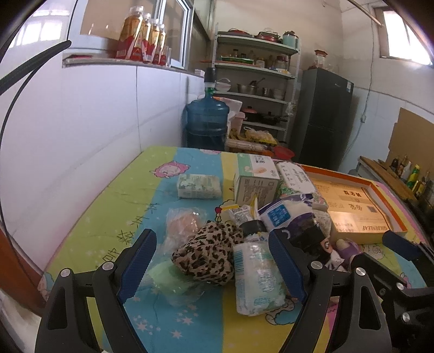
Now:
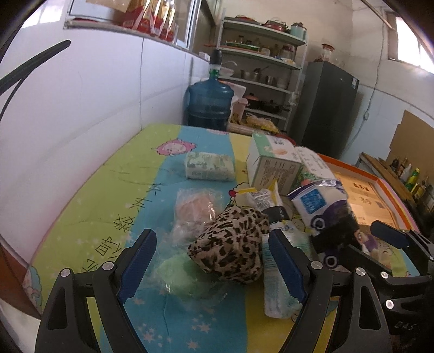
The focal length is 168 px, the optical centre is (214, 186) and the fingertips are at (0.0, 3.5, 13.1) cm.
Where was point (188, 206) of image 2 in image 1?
[175, 223]
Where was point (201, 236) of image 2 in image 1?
[182, 246]
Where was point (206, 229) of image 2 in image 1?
[188, 240]
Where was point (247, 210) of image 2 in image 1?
[223, 224]
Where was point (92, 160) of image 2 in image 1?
[97, 183]
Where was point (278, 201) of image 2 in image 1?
[256, 216]
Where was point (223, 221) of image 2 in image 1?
[200, 234]
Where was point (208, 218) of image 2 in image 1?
[191, 232]
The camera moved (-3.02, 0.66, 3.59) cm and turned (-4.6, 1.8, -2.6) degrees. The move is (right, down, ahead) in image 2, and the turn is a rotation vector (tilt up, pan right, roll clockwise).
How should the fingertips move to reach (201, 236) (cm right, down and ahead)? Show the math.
Match in image 1: (182, 246)
Lens distortion: small
With the camera's turn undone = (182, 246) rotated by (4.6, -1.8, 2.6) degrees = (175, 230)
Shift in x = 175 - 201 = -26 px
Pixels from centre = 175 - 214 = -39 px
Depth = (focal length * move right - pixels from centre * move ahead) / shift = (168 * (-3.02) - (-39) * 3.59) / (-26) = (-507.36 - (-140.01)) / (-26) = -367.35 / (-26) = 14.1 cm
Right of the camera: about -1.1 cm
Down from the camera: about 4.4 cm
Offset = (right, down, depth) - fingertips = (-1.1, 4.4, 14.1) - (0.0, 3.5, 13.1) = (-1.1, 0.9, 1.0) cm
Is that point where the fingertips would close? maybe
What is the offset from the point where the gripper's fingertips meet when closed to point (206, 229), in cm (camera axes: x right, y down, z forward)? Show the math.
Match in image 1: (188, 240)
Lens distortion: small
With the camera's turn undone = (188, 240) rotated by (4.6, -1.8, 2.6) degrees = (181, 224)
Shift in x = 181 - 206 = -25 px
Pixels from centre = 181 - 214 = -33 px
Depth = (focal length * move right - pixels from centre * move ahead) / shift = (168 * (-3.02) - (-33) * 3.59) / (-25) = (-507.36 - (-118.47)) / (-25) = -388.89 / (-25) = 15.6 cm
Right of the camera = (x - centre x) * depth / focal length = (206 - 214) * 15.6 / 168 = -0.7 cm
Down from the camera = (y - centre y) * depth / focal length = (229 - 186) * 15.6 / 168 = 4.0 cm
Offset = (right, down, depth) - fingertips = (-0.7, 4.0, 15.6) - (0.0, 3.5, 13.1) = (-0.7, 0.5, 2.5) cm
Is that point where the fingertips would close? no
